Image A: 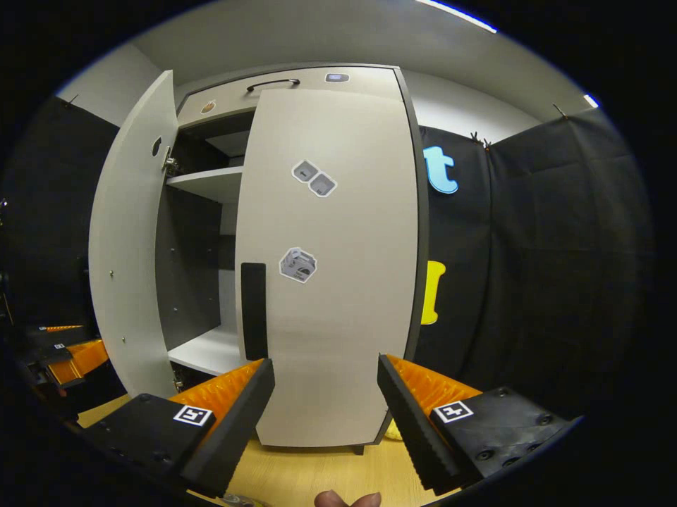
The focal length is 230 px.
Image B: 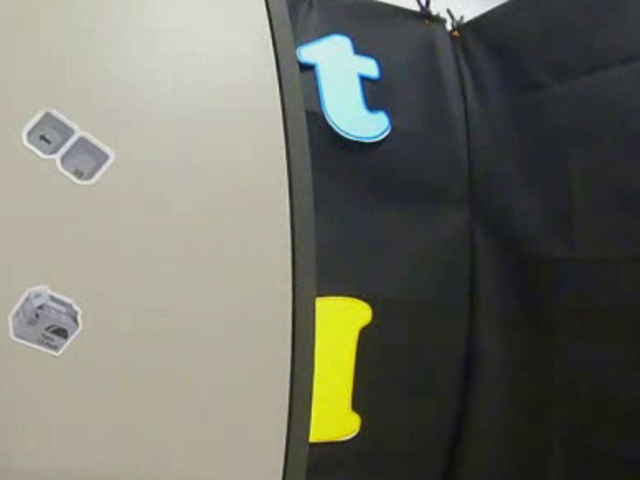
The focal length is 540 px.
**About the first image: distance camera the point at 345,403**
0.284 m

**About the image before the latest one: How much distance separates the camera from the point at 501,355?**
0.747 m

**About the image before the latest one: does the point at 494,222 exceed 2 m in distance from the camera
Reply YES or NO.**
NO

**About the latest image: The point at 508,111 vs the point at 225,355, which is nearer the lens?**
the point at 225,355

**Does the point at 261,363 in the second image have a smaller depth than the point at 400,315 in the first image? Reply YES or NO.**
NO

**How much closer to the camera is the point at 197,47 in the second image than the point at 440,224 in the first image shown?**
0.620 m

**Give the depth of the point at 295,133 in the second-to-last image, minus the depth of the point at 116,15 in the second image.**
-0.057 m

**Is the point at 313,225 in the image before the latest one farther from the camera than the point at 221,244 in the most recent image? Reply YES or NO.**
NO

